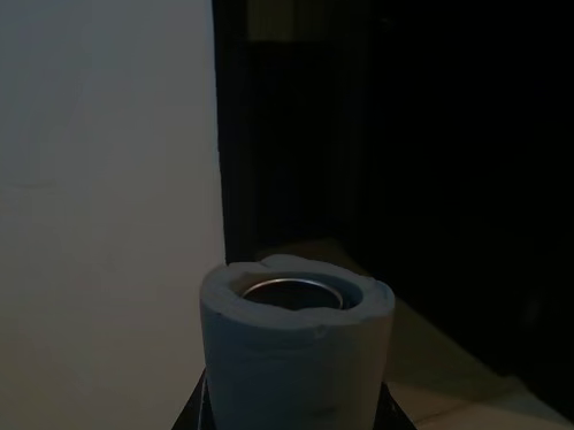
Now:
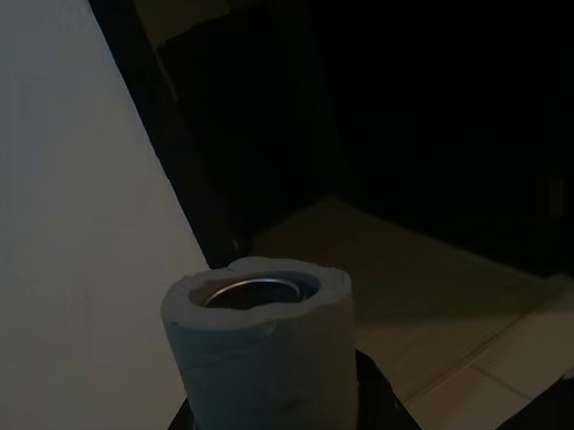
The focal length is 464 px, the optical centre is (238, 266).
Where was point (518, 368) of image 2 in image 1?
out of view
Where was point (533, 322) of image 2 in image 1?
[478, 411]
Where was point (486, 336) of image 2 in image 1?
[433, 410]
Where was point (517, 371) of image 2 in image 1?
out of view
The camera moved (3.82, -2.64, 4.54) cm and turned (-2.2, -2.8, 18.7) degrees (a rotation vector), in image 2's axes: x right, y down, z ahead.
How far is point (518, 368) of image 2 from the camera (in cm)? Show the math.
Same point in image 1: out of view, so can't triangulate
Depth by eye ≈ 85.8 cm
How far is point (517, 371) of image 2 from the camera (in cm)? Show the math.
Same point in image 1: out of view, so can't triangulate
Depth by eye ≈ 85.5 cm
